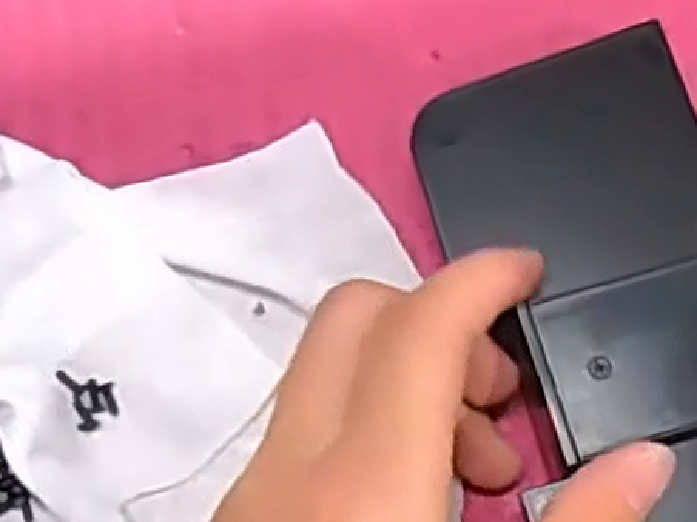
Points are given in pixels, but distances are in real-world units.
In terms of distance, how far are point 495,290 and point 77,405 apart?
110 mm

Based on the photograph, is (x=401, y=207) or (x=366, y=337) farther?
(x=401, y=207)

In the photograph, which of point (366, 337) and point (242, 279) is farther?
point (242, 279)

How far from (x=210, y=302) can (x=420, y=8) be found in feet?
0.33

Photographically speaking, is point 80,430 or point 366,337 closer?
point 366,337

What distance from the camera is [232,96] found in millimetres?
322

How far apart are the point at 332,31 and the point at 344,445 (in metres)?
0.14

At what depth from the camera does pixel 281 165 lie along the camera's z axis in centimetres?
31.2

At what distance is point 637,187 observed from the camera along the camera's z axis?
0.28 meters

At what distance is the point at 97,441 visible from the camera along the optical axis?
29.4 cm

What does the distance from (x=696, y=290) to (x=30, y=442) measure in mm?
159

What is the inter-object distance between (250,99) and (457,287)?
103 millimetres

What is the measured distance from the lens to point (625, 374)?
260 millimetres

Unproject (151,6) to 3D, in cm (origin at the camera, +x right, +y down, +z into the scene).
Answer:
(-5.3, -7.0, 33.3)

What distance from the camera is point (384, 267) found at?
0.30 m

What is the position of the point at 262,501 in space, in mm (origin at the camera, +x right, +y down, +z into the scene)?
(-16, 45, 225)

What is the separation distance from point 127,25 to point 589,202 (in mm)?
137

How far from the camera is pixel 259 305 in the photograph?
0.30 m

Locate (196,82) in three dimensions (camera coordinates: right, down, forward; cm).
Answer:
(-4.0, -4.8, 32.5)

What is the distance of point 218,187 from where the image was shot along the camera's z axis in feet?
1.02

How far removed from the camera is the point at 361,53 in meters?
0.32
